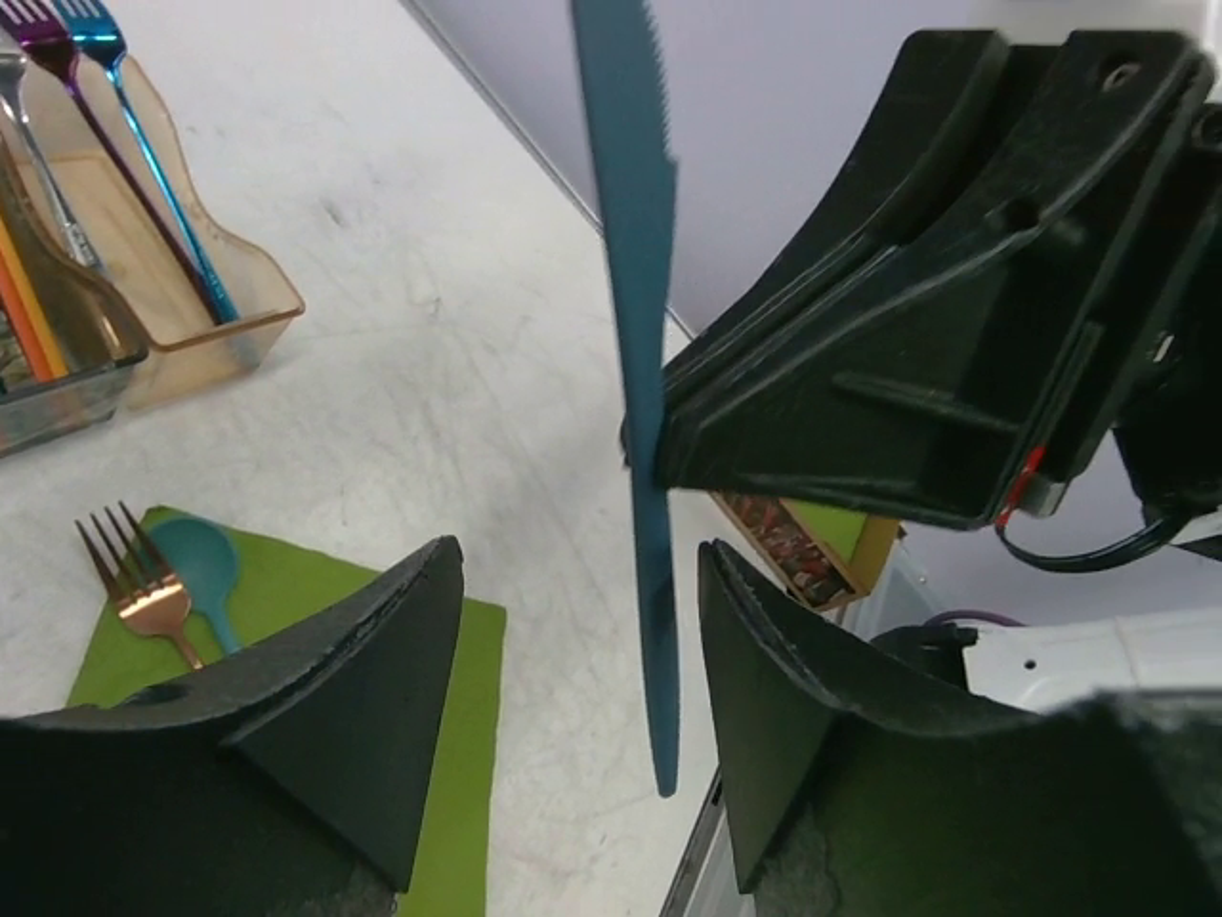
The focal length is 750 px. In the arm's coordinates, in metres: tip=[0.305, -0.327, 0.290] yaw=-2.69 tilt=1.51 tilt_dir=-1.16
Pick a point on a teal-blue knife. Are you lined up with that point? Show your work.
Teal-blue knife: at (617, 39)
Spot straight below the gripper: (581, 553)
Offset right in the picture ≈ -0.047 m (measured parallel to the ground, though from here the point appears right of the landing spot)
Offset up in the picture ≈ 0.026 m
Picture right, in the arm's axes = (cos(yaw), sin(yaw)) = (cos(-2.69), sin(-2.69)) = (-0.900, -0.436)
Picture up, in the arm's axes = (-sin(yaw), cos(yaw)) = (0.436, -0.900)
Move = offset right × picture right + offset up × picture up = -0.047 × (-0.900, -0.436) + 0.026 × (0.436, -0.900) = (0.054, -0.003) m
New position = tip + move = (0.305, -0.327) + (0.054, -0.003) = (0.359, -0.330) m
Length of the move = √(0.054² + (-0.003)²) = 0.054 m
Lined up (within 0.02 m)? 0.054 ≥ 0.02, so no
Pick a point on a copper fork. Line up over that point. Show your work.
Copper fork: at (146, 591)
Spot straight below the gripper: (581, 553)
Offset right in the picture ≈ -0.053 m
Offset up in the picture ≈ 0.071 m (measured parallel to the ground, though from here the point appears below the landing spot)
Picture right, in the arm's axes = (cos(yaw), sin(yaw)) = (cos(-2.69), sin(-2.69)) = (-0.900, -0.436)
Picture up, in the arm's axes = (-sin(yaw), cos(yaw)) = (0.436, -0.900)
Move = offset right × picture right + offset up × picture up = -0.053 × (-0.900, -0.436) + 0.071 × (0.436, -0.900) = (0.079, -0.041) m
New position = tip + move = (0.305, -0.327) + (0.079, -0.041) = (0.384, -0.368) m
Length of the move = √(0.079² + (-0.041)²) = 0.089 m
Lined up already (within 0.02 m)? 0.089 ≥ 0.02, so no
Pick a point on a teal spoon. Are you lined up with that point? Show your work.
Teal spoon: at (197, 545)
Spot straight below the gripper: (581, 553)
Offset right in the picture ≈ -0.041 m
Offset up in the picture ≈ 0.094 m
Picture right, in the arm's axes = (cos(yaw), sin(yaw)) = (cos(-2.69), sin(-2.69)) = (-0.900, -0.436)
Picture up, in the arm's axes = (-sin(yaw), cos(yaw)) = (0.436, -0.900)
Move = offset right × picture right + offset up × picture up = -0.041 × (-0.900, -0.436) + 0.094 × (0.436, -0.900) = (0.078, -0.067) m
New position = tip + move = (0.305, -0.327) + (0.078, -0.067) = (0.383, -0.394) m
Length of the move = √(0.078² + (-0.067)²) = 0.103 m
Lined up (within 0.02 m)? 0.103 ≥ 0.02, so no
